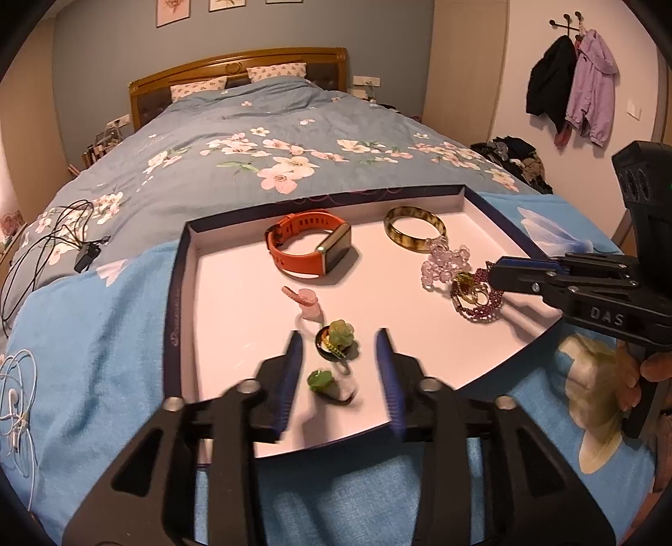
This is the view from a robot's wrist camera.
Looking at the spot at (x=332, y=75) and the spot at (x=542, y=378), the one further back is the spot at (x=332, y=75).
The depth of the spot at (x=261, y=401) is 0.076 metres.
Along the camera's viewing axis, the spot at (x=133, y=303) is 0.159 metres out.
